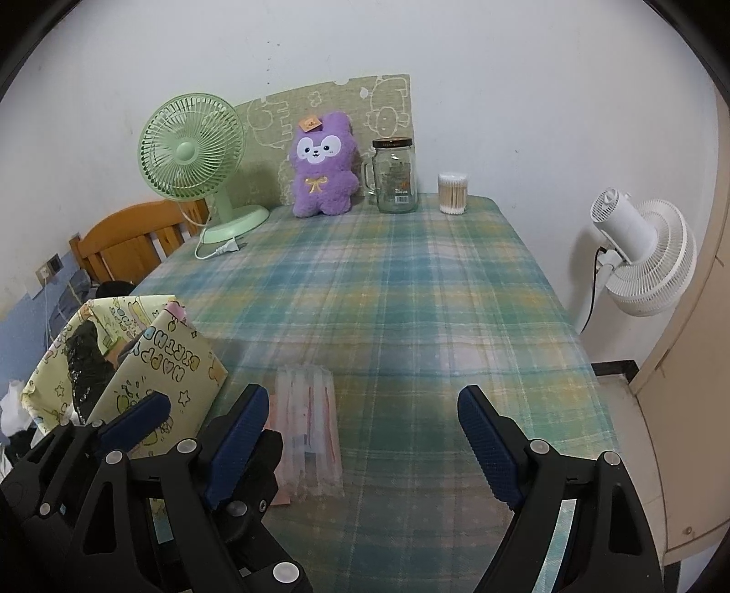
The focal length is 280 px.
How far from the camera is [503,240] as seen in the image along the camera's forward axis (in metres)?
0.391

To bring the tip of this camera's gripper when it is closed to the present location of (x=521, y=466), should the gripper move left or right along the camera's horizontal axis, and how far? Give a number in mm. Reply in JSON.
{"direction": "right", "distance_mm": 44}

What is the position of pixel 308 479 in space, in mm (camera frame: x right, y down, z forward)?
(-37, 112, 165)

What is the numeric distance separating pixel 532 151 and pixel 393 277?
48.2 centimetres

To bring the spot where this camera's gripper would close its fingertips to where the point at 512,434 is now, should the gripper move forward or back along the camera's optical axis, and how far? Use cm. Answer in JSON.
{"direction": "back", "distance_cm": 5.3}

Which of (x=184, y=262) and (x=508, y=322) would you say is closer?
(x=508, y=322)

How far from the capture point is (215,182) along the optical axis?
1.455 ft

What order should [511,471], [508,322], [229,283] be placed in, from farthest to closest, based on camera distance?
[229,283]
[508,322]
[511,471]

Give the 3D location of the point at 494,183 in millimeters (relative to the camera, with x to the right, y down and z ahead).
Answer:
(298, -295, 536)

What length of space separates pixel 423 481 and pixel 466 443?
0.041 m

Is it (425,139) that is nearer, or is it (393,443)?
(393,443)

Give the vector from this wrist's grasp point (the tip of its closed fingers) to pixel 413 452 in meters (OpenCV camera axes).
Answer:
(0.034, 0.060, 0.047)

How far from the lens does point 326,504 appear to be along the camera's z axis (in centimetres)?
15.3

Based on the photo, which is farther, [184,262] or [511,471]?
[184,262]

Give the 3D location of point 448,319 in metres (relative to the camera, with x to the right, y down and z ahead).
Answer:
(0.085, 0.006, 0.273)

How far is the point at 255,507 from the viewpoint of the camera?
7.1 cm

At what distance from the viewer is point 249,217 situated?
55.9 centimetres

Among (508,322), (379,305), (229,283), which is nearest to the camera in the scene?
(508,322)

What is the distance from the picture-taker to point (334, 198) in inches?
20.27

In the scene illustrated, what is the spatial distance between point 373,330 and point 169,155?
485 millimetres

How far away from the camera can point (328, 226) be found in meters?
0.491

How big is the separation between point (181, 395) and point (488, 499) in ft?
0.766

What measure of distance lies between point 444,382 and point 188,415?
8.33 inches

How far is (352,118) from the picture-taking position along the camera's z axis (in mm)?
494

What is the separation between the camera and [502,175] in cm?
52.0

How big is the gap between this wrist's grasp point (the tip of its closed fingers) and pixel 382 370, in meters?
0.109

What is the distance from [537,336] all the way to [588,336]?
84.8cm
